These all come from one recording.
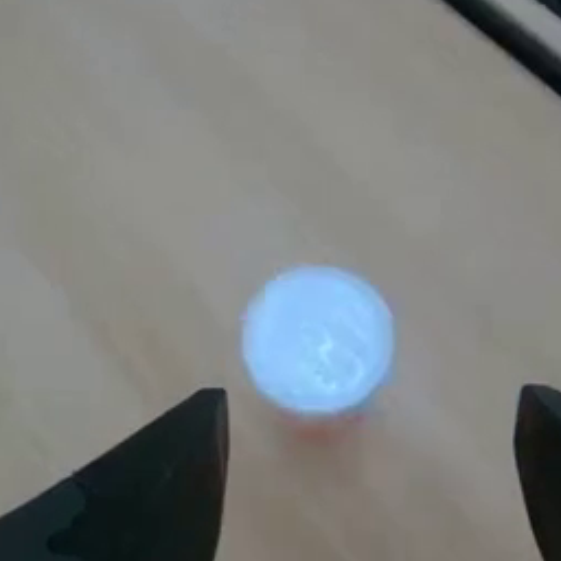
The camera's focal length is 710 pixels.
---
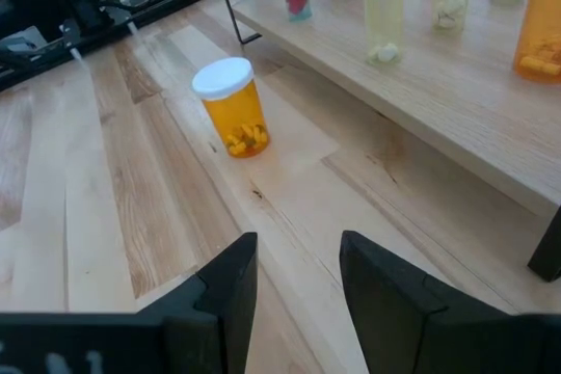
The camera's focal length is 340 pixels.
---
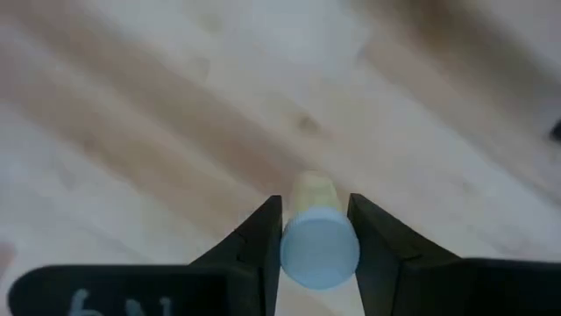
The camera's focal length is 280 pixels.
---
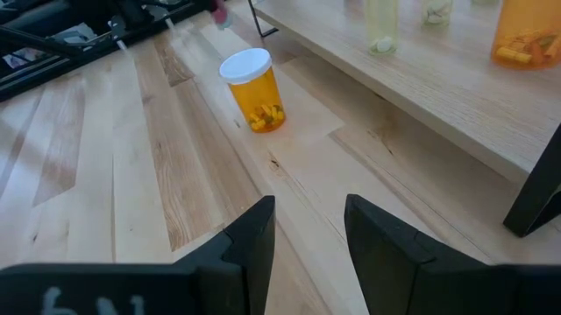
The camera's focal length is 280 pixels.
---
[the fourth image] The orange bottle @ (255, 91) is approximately 4.1 cm in width.
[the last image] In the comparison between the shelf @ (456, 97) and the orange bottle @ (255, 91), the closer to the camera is the shelf.
